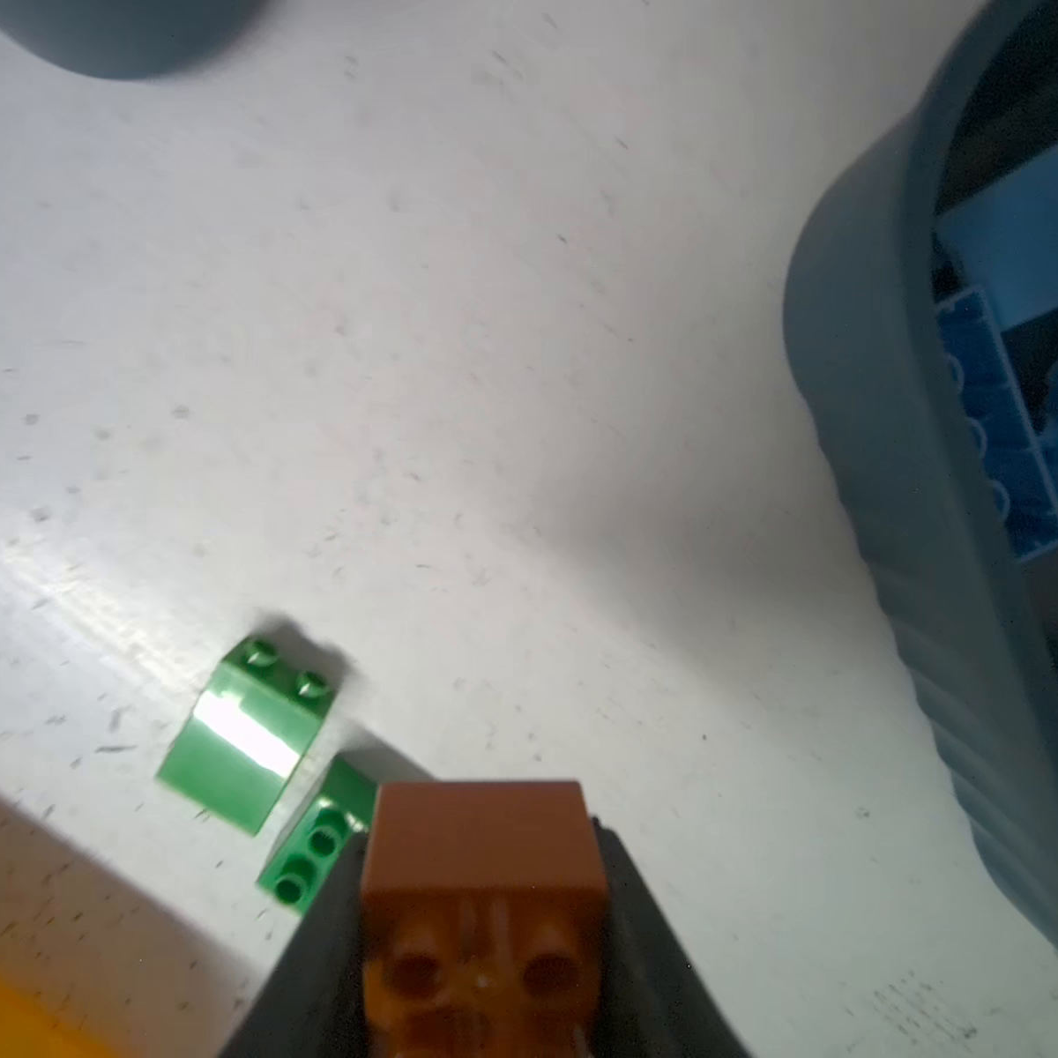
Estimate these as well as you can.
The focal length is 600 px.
Is a gripper opening of 13 mm too small to fit around the small green lego at (258, 714)?
[a] No [b] Yes
[b] Yes
If the brown lego at (481, 875) stays put, which way does the small green lego at (258, 714) go to reach it, right or left?
[a] left [b] right
[b] right
depth check: moving the small green brick at (335, 817) to the brown lego at (481, 875), does it go closer to the camera or farther from it?
[a] farther [b] closer
[b] closer
The brown lego at (481, 875) stays put; to reach it, must the small green lego at (258, 714) move farther from the camera or closer to it?
[a] farther [b] closer
[b] closer
Which way does the small green brick at (335, 817) need to move, left or right, to be horizontally centred in the photo?
[a] right [b] left
[a] right
